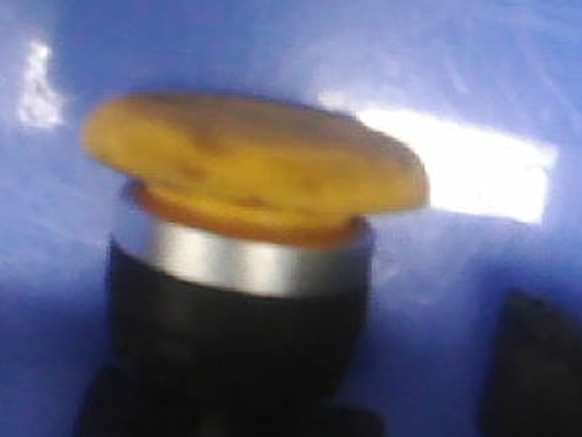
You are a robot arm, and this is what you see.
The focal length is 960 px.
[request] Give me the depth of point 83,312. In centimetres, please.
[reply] Around 12.7 centimetres
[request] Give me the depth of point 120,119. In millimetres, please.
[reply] Around 107 millimetres
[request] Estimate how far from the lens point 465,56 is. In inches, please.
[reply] Around 5.0 inches
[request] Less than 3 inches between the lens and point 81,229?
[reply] Nope
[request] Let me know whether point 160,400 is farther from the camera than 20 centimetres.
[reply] Nope
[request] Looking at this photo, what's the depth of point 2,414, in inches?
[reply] Around 5.1 inches
